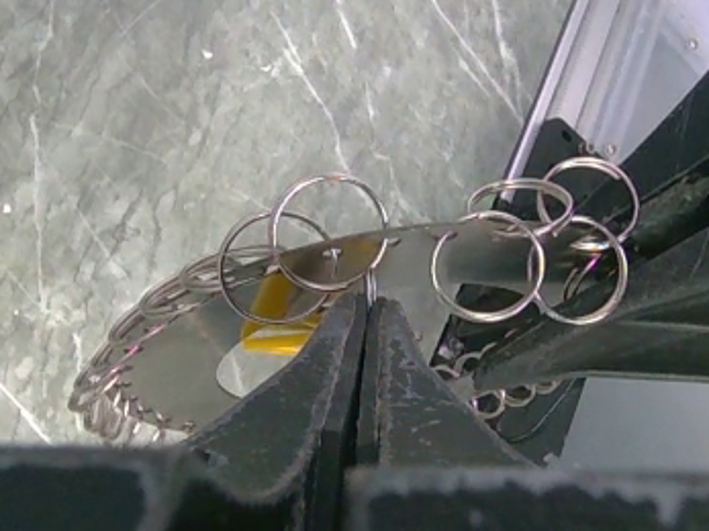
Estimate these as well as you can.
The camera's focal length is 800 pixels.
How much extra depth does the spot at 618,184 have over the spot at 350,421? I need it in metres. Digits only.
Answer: 0.088
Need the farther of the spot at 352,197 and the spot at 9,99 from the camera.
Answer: spot at 352,197
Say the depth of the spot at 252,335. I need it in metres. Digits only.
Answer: 0.185
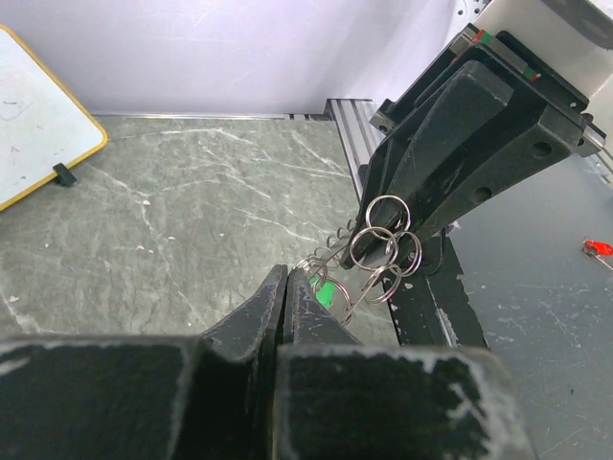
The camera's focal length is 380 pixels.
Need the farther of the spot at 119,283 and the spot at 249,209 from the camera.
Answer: spot at 249,209
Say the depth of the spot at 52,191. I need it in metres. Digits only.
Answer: 0.529
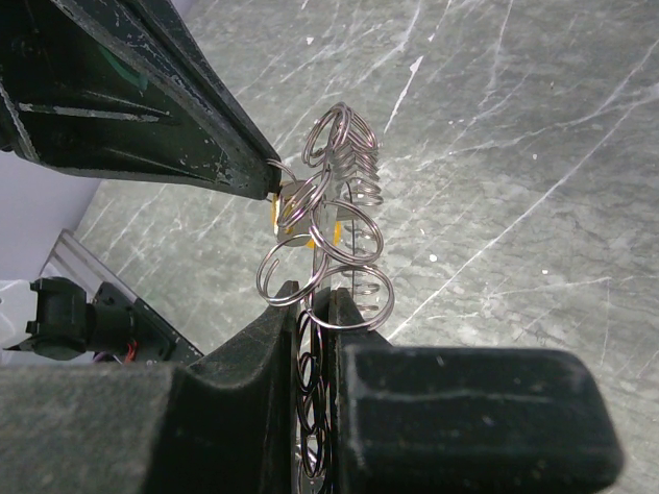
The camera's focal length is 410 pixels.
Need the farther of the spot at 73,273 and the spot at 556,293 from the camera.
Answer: spot at 73,273
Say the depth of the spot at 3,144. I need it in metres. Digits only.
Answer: 0.138
